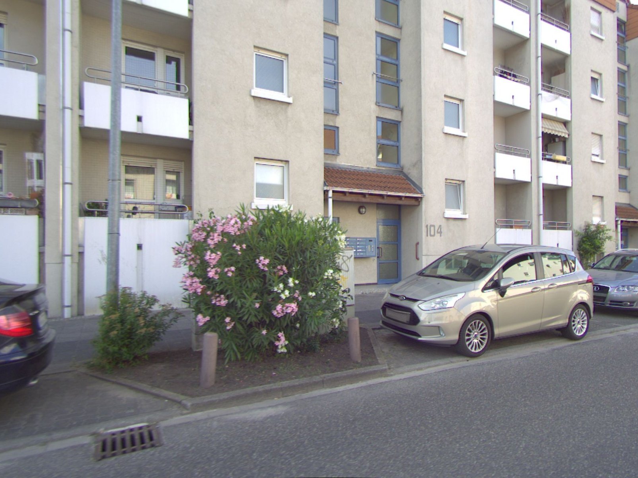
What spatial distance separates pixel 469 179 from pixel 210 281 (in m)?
11.3

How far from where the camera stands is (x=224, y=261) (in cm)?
476

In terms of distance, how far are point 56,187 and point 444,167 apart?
10.9 metres

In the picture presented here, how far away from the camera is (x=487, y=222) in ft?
46.6

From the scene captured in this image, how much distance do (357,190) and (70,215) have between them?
699cm

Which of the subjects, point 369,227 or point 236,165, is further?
point 369,227

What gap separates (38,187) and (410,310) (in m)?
7.79

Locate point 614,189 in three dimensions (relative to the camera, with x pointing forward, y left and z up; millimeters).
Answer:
(20387, -15767, 2539)

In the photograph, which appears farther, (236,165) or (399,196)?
(399,196)

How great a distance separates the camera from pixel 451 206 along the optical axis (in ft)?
44.4

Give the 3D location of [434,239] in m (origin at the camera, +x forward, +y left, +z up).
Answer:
(12.97, -3.88, -0.02)

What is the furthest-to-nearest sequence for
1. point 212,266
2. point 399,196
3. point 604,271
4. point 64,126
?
1. point 399,196
2. point 604,271
3. point 64,126
4. point 212,266

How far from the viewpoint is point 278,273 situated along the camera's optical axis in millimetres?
4885

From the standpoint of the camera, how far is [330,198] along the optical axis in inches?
439

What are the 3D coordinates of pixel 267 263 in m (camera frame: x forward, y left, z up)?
(4.75, 0.61, -0.28)

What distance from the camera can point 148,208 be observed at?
34.0 feet

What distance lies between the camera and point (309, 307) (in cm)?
528

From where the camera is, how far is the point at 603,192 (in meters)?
18.0

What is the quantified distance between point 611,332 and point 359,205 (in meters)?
7.49

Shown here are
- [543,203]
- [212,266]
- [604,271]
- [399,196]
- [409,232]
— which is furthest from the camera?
[543,203]

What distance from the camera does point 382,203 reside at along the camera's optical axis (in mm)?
13815

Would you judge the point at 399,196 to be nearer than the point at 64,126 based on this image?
No

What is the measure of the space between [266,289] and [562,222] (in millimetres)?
17373
